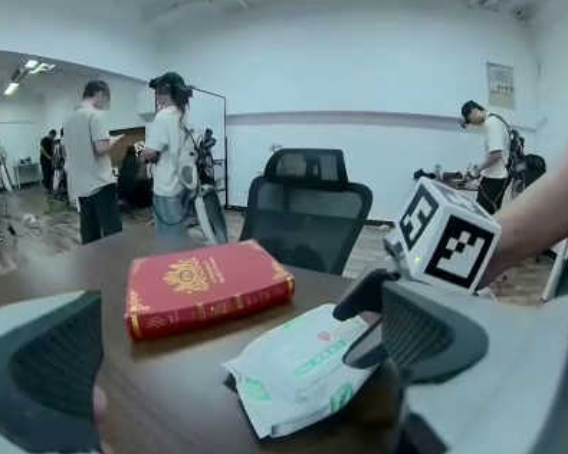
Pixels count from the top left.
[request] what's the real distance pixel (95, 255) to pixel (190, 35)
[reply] ~148.3 inches.
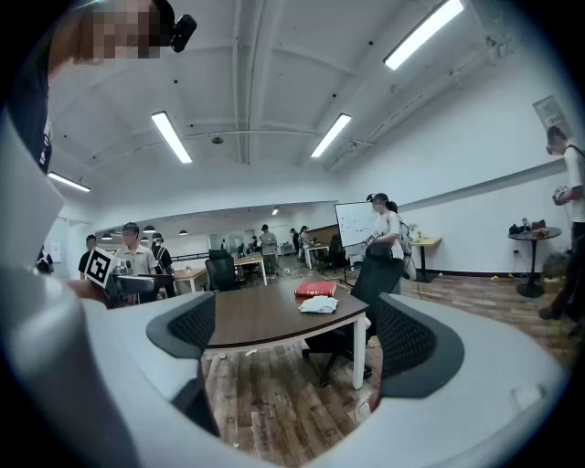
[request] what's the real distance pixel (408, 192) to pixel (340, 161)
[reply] ~84.4 inches.
